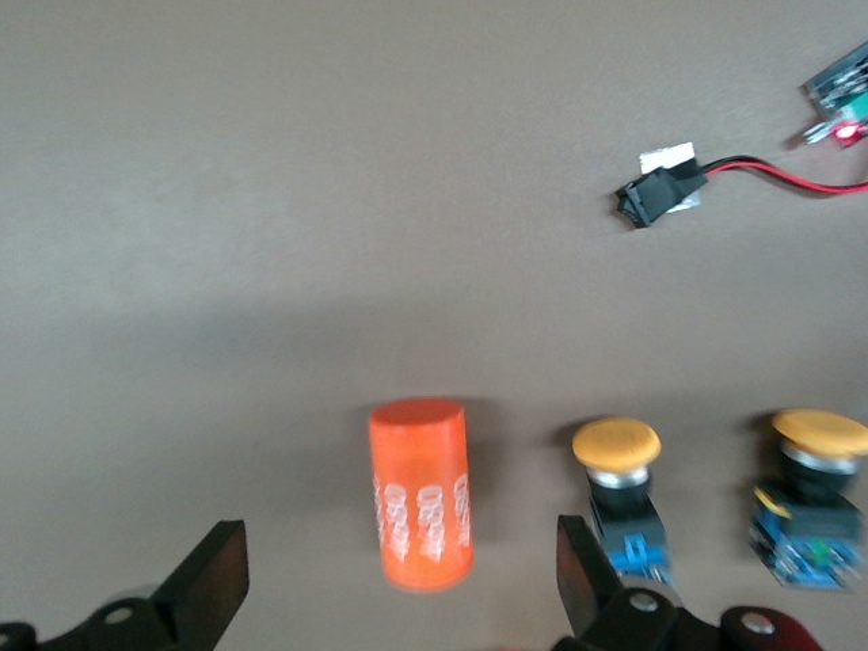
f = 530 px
narrower than 2 cm, the yellow button at (619, 444)? (yes/no)
no
Where along the depth axis is the yellow cap at (827, 434), counting from the camera? Tell me briefly.
Roughly 23.7 cm from the viewpoint.
Depth reading at the yellow button at (619, 444)? Tell me briefly.
Approximately 24.3 cm.
